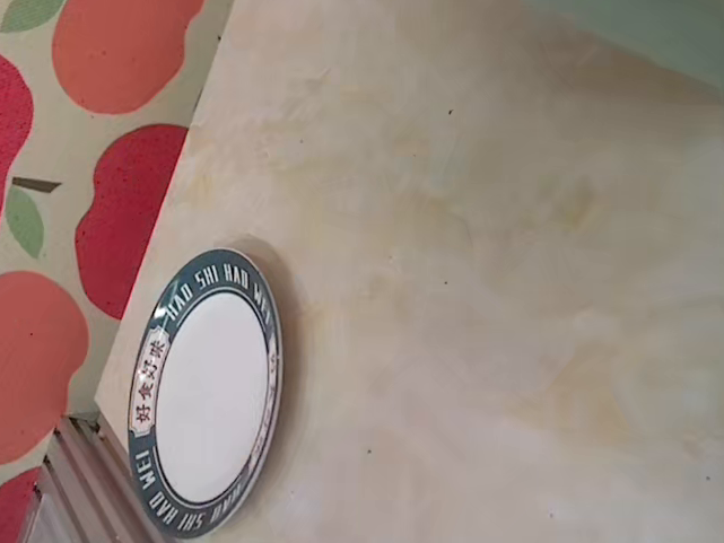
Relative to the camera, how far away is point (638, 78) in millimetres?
356

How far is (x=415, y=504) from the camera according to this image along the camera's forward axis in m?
0.39

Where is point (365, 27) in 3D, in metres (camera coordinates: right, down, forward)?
(-0.001, -0.145, 0.492)

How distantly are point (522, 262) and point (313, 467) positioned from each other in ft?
0.51

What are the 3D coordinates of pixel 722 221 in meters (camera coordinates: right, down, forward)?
(0.118, -0.019, 0.321)

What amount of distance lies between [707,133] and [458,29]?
0.14m

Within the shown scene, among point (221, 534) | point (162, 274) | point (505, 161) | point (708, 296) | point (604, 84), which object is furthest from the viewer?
point (162, 274)

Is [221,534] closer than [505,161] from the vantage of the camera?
No

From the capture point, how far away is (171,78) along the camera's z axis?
0.69 meters

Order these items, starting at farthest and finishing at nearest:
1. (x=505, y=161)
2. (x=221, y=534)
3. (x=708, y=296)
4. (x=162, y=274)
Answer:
(x=162, y=274), (x=221, y=534), (x=505, y=161), (x=708, y=296)

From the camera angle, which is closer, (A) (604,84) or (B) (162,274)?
(A) (604,84)

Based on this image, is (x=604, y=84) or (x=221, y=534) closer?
(x=604, y=84)

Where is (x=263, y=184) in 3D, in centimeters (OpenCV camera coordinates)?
(-7.0, -5.8, 53.4)

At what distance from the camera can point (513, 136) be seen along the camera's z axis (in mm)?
393

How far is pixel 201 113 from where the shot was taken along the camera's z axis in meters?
0.63

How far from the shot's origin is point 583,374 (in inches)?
13.54

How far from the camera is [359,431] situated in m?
0.42

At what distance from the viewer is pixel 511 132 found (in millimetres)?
393

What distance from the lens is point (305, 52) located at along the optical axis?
1.749 ft

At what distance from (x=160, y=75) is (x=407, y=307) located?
383 mm

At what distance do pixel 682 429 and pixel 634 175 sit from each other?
9.3 centimetres

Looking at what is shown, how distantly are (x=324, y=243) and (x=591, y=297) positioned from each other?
0.17 meters

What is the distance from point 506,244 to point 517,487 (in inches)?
3.89
